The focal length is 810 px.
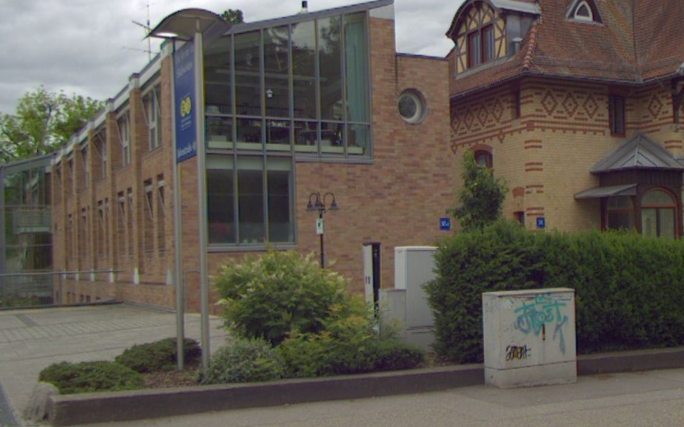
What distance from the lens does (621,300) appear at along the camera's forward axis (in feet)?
34.8

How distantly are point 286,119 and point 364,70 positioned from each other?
2.54 m

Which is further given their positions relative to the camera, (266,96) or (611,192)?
(266,96)

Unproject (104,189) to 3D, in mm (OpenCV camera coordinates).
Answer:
(-7165, -688, 25538)

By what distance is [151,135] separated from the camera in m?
21.4

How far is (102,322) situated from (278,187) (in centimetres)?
881

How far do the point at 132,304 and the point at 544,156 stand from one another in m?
11.9

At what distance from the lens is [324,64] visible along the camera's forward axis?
24152mm

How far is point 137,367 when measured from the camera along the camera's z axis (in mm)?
9273

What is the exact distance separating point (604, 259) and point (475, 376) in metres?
2.65

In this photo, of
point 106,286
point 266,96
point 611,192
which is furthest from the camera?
point 106,286

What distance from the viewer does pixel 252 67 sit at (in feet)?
69.1

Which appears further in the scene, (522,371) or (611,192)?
(611,192)

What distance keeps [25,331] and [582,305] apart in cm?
984

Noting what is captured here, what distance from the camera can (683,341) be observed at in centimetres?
1141

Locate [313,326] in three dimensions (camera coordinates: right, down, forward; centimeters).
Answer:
(-33, 130, 973)

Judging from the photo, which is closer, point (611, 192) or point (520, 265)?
point (520, 265)

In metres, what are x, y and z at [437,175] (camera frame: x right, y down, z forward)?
(2.58, -0.98, 21.63)

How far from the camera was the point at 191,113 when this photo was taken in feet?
27.8

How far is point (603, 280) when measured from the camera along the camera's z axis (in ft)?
34.5

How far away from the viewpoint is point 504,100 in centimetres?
2396

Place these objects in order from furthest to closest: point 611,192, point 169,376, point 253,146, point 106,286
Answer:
1. point 106,286
2. point 611,192
3. point 253,146
4. point 169,376

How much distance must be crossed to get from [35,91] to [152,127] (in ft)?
173
